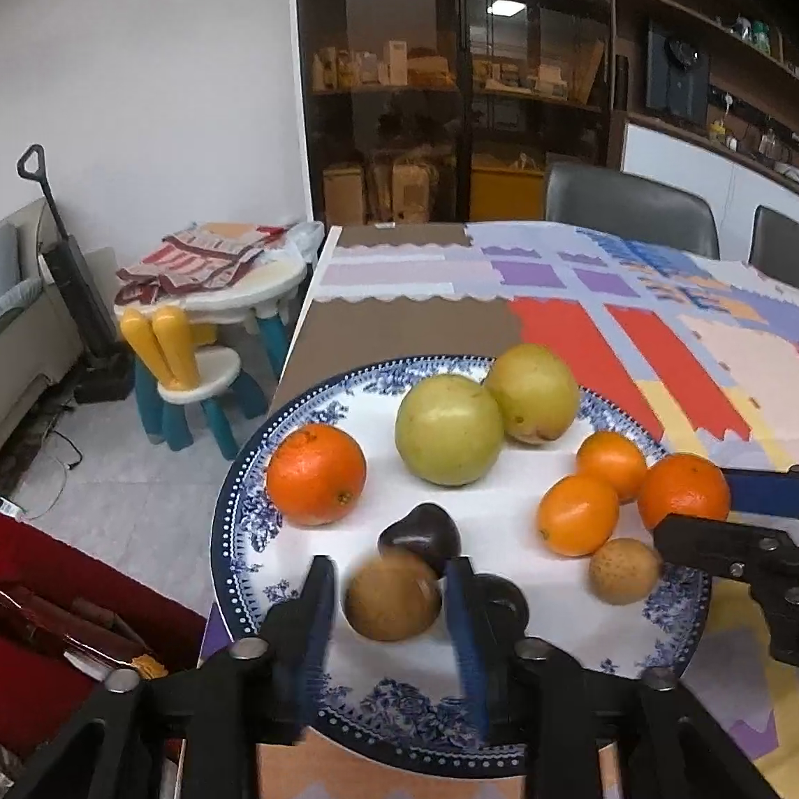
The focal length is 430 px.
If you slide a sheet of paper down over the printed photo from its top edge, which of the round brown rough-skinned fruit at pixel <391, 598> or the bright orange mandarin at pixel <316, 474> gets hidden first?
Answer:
the bright orange mandarin
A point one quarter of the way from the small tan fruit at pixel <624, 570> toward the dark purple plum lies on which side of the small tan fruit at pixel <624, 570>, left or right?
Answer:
left
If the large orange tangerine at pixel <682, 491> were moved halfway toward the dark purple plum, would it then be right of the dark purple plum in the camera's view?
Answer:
yes
